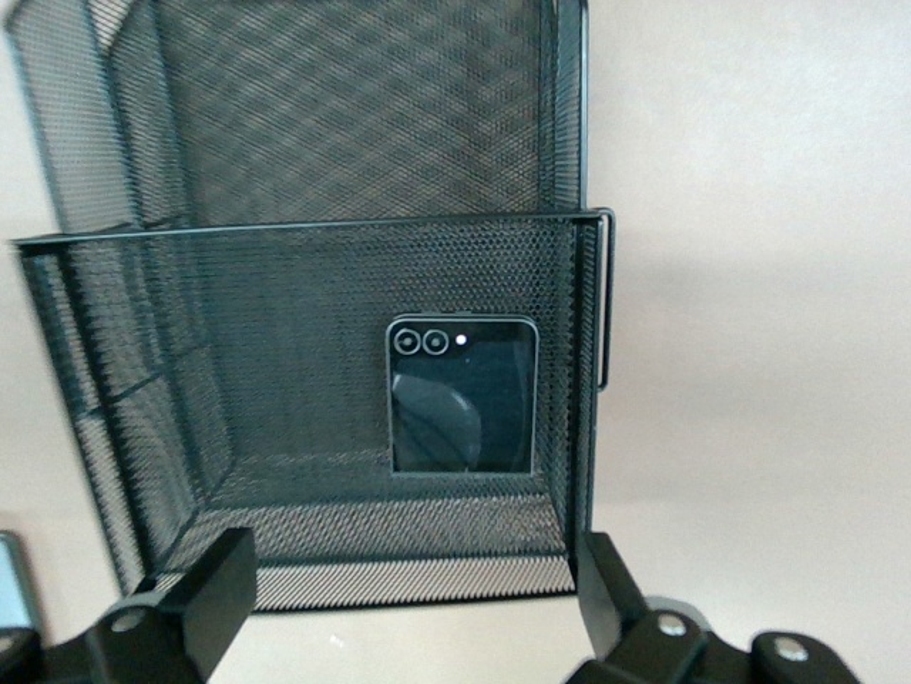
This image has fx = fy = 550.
2 inches of clearance, enough for the phone at x=463, y=371? Return a boolean.
false
